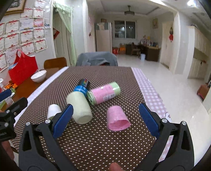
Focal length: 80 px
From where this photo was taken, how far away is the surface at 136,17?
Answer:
3.547 meters.
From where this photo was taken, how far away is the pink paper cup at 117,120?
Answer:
0.203 meters.
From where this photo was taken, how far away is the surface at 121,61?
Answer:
3.310 meters.
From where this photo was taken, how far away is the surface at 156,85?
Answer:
1.695 meters.
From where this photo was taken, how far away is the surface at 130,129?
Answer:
0.222 meters.
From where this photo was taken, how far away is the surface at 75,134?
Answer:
0.207 meters.
